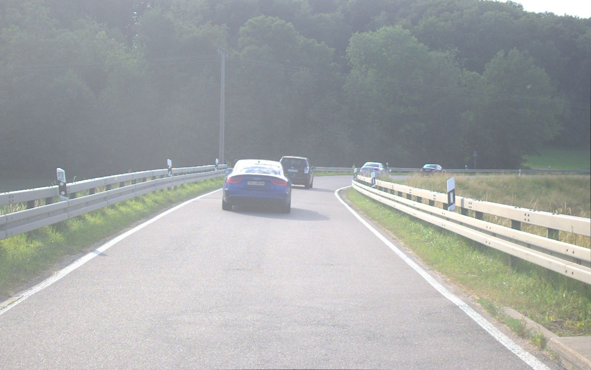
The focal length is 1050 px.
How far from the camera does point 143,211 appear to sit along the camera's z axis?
22.8 metres

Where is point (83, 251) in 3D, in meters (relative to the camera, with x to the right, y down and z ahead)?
(-3.03, 1.00, 15.23)

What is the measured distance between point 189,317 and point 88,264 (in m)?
4.50

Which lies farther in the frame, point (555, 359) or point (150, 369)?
point (555, 359)

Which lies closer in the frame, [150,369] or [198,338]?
[150,369]

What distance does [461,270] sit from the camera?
1365cm

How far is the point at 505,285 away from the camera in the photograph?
11982 mm

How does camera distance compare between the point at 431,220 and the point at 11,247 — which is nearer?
the point at 11,247

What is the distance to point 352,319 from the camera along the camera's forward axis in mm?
9680

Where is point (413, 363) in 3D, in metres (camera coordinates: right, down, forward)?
(0.87, 1.30, 7.61)

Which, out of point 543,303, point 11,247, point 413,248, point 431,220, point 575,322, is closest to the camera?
point 575,322

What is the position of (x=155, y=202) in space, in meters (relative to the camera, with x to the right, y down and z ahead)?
(-3.43, 0.52, 26.30)

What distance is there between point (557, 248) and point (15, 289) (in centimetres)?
571

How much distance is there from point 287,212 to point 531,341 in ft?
55.3

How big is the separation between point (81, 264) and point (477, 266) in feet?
17.1

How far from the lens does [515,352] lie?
808cm

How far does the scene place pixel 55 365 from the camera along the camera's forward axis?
7331 millimetres

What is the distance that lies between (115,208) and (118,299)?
1112 centimetres

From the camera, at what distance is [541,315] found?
9.41 meters

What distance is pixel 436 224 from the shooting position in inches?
814

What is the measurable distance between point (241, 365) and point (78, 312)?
2756mm

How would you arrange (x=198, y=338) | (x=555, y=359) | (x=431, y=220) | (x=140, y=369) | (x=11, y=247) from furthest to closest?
1. (x=431, y=220)
2. (x=11, y=247)
3. (x=198, y=338)
4. (x=555, y=359)
5. (x=140, y=369)

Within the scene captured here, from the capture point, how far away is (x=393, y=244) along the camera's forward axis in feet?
58.6
